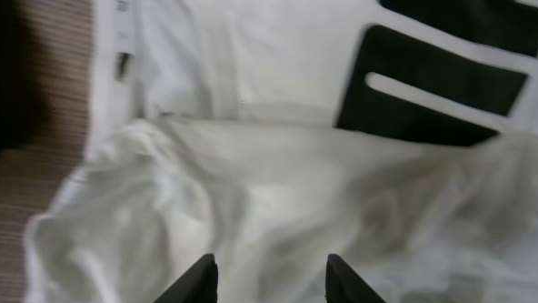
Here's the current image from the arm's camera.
### I need the distance between the fingertips and the white fabric at [464, 227]. Tell me briefly.
The fingertips are 4.5 inches from the white fabric at [464, 227].

